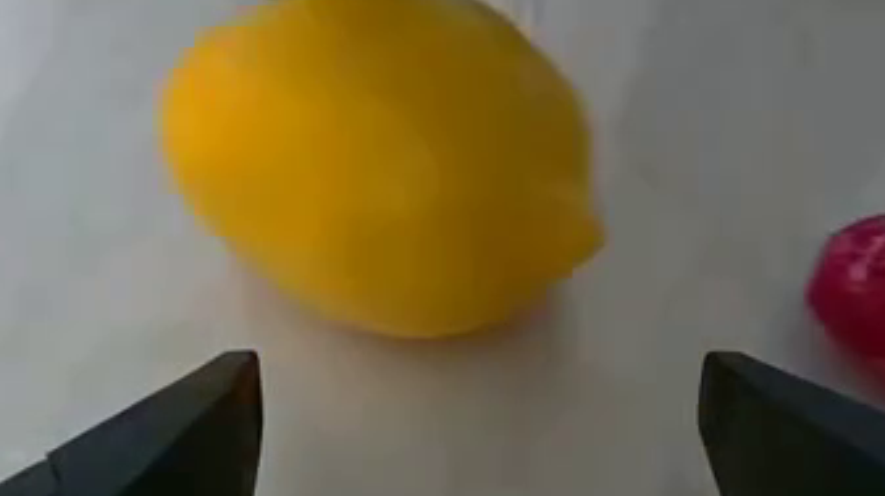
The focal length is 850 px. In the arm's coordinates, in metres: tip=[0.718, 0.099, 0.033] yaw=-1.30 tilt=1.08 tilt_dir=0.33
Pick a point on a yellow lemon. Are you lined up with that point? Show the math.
Yellow lemon: at (379, 156)
Spot straight below the gripper: (499, 481)
Error right in the image: about -0.011 m
Error up in the image: about 0.025 m
Image right, in the arm's axes = (cos(yaw), sin(yaw)) = (cos(-1.30), sin(-1.30)) = (0.267, -0.964)
Image up, in the arm's axes = (-sin(yaw), cos(yaw)) = (0.964, 0.267)
Move = error right * image right + error up * image up = -0.011 * (0.267, -0.964) + 0.025 * (0.964, 0.267) = (0.021, 0.017) m
Target = tip + move = (0.718, 0.099) + (0.021, 0.017) = (0.739, 0.116) m
Distance to move = sqrt(0.021^2 + 0.017^2) = 0.027 m
Lined up (within 0.02 m)? 0.027 >= 0.02, so no
